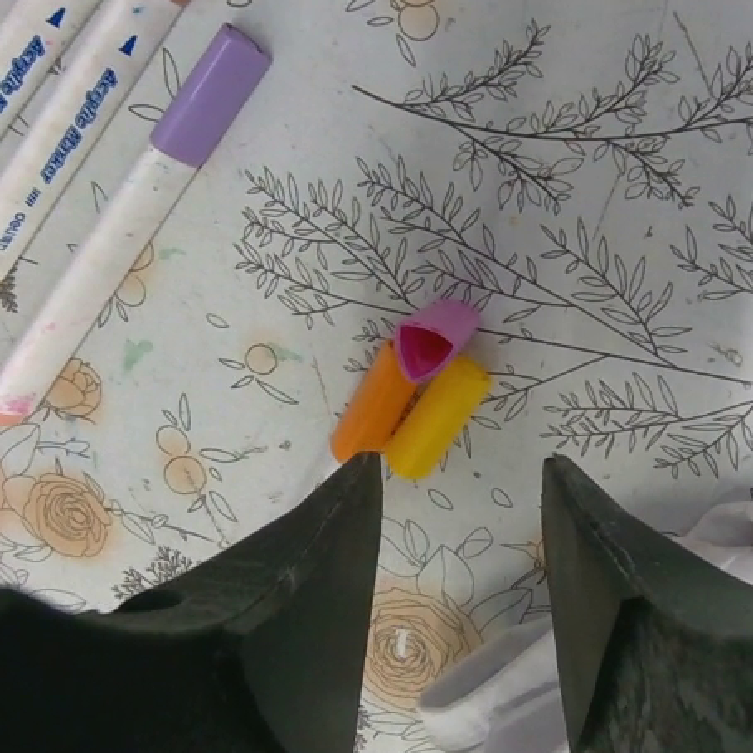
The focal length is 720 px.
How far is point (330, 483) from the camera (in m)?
0.124
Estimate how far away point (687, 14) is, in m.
0.143
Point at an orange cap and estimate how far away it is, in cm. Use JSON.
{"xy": [372, 417], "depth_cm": 17.0}
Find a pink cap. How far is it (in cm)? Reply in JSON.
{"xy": [435, 330], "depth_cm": 14.2}
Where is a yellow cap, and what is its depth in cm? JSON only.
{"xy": [455, 393], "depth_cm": 16.6}
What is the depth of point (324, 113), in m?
0.162
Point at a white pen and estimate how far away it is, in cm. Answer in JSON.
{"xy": [73, 123], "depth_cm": 16.5}
